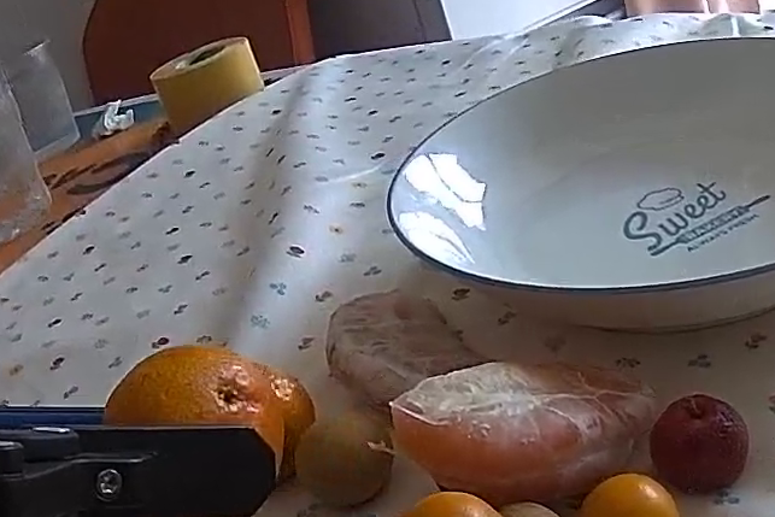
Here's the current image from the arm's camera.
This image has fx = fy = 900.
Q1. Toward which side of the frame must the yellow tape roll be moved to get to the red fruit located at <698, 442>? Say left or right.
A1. Right

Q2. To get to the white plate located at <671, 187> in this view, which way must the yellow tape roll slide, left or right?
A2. Right

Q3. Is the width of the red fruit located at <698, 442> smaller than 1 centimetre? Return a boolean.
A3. False

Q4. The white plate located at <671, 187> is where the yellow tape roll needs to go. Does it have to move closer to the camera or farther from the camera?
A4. Closer

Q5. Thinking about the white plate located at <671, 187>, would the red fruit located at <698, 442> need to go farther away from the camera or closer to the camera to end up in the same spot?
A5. Farther

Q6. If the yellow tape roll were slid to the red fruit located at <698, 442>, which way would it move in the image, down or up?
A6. Down

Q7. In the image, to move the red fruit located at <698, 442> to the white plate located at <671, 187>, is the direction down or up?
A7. Up

